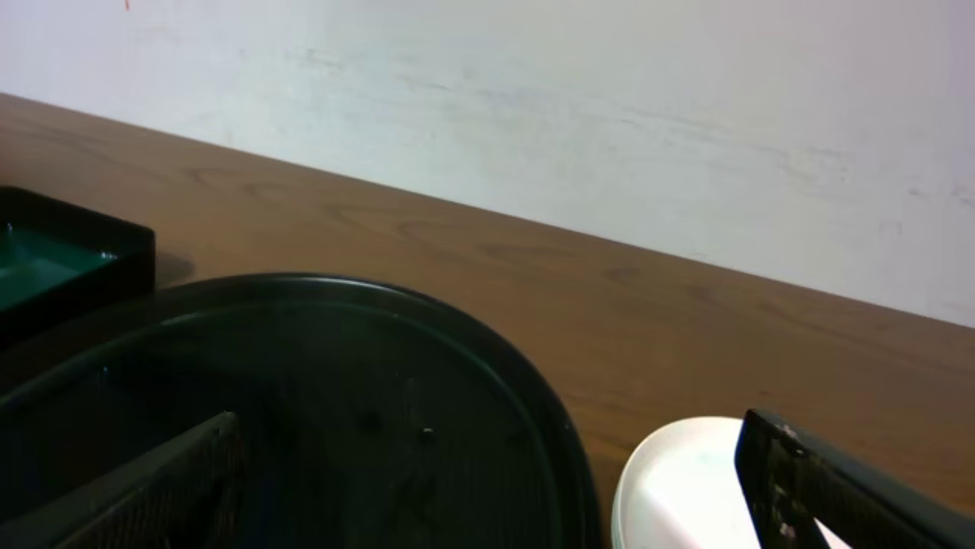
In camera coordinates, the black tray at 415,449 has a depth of 30.7 cm.
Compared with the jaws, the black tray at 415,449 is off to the left.
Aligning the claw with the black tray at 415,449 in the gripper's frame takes 4.3 cm left and 15.6 cm down.
